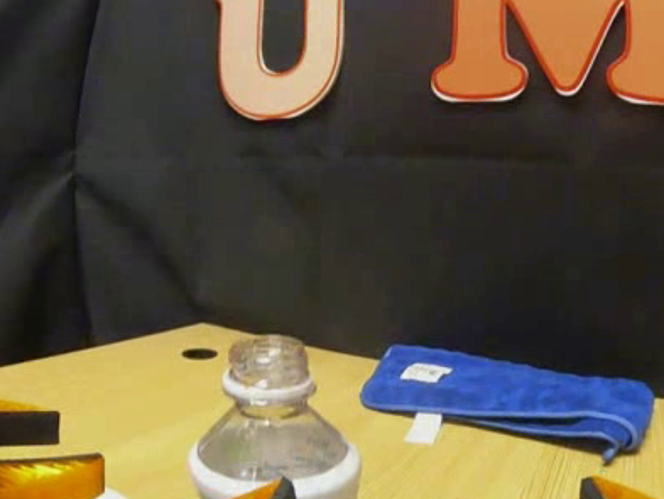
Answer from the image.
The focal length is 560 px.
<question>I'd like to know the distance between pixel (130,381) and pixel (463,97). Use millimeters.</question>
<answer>557 mm</answer>
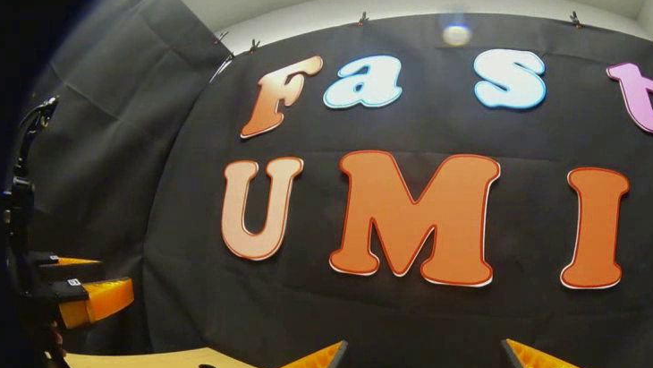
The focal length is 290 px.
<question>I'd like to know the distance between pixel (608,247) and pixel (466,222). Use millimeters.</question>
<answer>320 mm</answer>
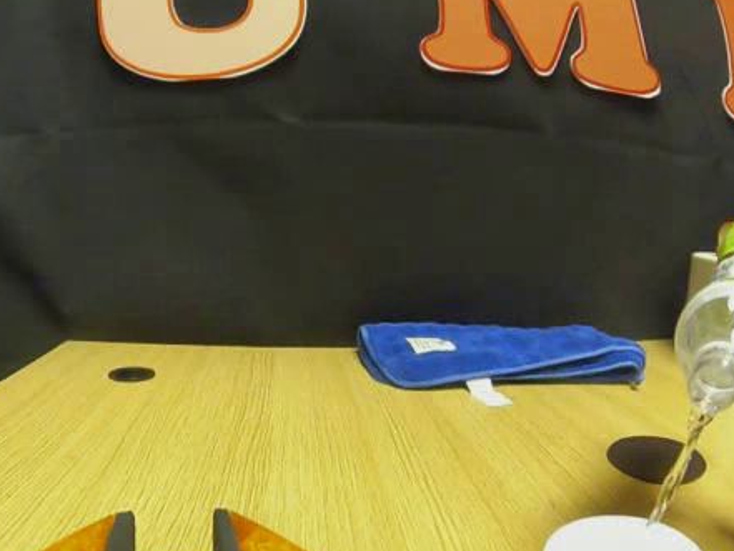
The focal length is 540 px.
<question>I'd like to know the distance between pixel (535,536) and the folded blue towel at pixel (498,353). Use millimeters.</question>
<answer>351 mm</answer>
